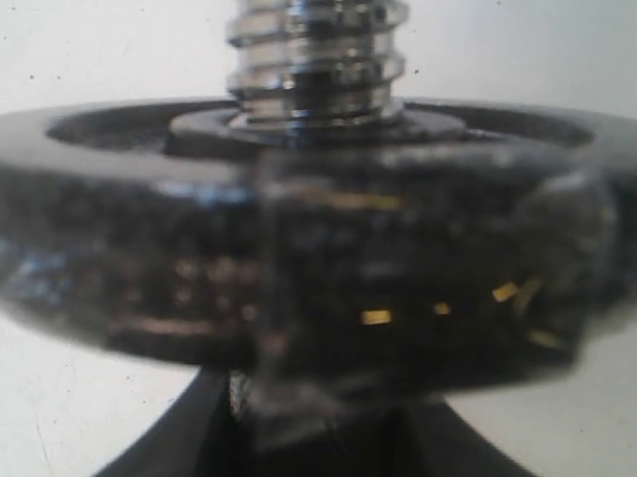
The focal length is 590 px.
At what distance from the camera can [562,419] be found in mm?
162

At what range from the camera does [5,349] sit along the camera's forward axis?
0.635ft

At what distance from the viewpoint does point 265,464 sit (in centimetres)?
8.2

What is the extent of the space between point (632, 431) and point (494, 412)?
0.034 m

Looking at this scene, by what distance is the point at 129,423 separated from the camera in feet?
0.597

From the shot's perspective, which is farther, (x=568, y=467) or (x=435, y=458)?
(x=568, y=467)

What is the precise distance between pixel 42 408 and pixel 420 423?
14.9 cm

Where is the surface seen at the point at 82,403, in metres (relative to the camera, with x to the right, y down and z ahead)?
(-0.074, 0.052, 0.186)

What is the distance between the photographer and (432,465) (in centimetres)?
7.4

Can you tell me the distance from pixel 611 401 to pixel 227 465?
11.7 centimetres

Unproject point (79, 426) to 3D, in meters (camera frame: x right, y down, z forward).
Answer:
(-0.075, 0.059, 0.186)

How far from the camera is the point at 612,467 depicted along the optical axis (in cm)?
15.9

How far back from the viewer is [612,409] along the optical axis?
0.524 feet

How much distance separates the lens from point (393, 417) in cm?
8.8

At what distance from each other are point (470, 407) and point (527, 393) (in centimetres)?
1.5

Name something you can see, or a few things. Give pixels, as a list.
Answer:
- thread [319, 32]
